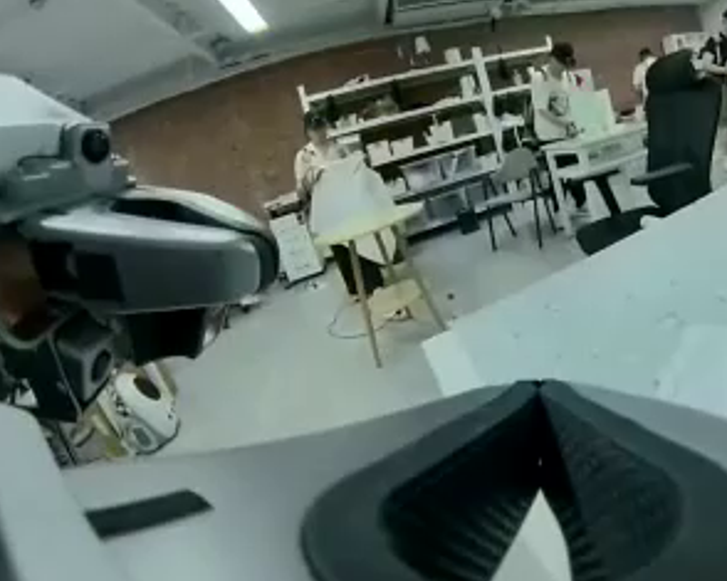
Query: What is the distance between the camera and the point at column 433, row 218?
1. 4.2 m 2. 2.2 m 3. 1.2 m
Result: 1
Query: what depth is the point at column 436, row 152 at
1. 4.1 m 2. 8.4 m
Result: 1
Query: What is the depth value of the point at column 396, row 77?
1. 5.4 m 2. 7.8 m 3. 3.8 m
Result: 3
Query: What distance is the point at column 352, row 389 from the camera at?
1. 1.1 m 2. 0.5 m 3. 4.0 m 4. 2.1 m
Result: 4
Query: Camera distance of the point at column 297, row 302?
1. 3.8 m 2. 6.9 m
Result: 1
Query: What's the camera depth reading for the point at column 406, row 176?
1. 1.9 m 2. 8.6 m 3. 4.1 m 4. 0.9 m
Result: 3
